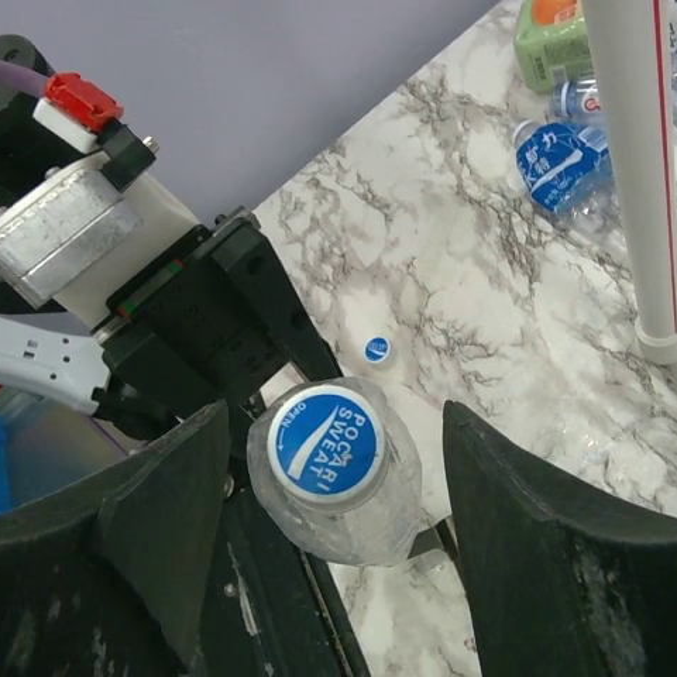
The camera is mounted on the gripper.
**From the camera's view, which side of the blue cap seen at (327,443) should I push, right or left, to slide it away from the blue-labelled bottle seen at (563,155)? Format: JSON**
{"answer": "right"}

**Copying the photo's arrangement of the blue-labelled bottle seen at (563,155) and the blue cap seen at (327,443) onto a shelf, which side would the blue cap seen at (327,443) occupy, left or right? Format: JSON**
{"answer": "left"}

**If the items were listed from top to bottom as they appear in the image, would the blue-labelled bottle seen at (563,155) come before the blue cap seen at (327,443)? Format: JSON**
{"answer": "yes"}

